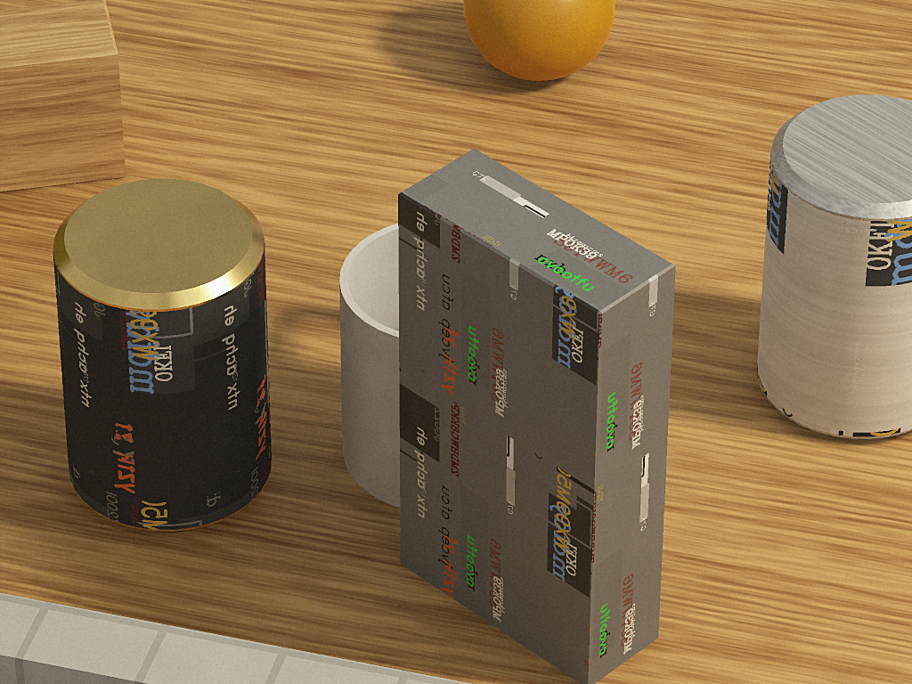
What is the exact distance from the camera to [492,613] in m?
1.464

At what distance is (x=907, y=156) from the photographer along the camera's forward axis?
1.500 m

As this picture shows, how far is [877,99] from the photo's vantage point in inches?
60.14

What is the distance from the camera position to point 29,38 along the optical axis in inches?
64.53

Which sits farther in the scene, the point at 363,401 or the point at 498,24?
the point at 498,24

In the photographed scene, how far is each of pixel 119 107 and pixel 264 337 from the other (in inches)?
7.89

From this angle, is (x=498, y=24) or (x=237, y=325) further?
(x=498, y=24)

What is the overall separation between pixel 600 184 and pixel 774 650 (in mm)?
276

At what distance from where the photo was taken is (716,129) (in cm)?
169.9

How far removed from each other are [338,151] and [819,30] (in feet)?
0.715

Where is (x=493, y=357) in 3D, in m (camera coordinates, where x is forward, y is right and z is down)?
(1.392, 0.013, 0.005)

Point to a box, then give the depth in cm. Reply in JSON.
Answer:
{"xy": [533, 413], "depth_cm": 139.1}

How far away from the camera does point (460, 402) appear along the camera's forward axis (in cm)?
141.8

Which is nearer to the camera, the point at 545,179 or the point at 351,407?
the point at 351,407

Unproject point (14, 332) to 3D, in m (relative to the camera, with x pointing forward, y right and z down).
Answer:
(1.596, -0.169, -0.004)

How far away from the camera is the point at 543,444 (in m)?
1.395

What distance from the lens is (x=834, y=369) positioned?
1524 millimetres

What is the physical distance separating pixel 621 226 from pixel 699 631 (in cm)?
23.4
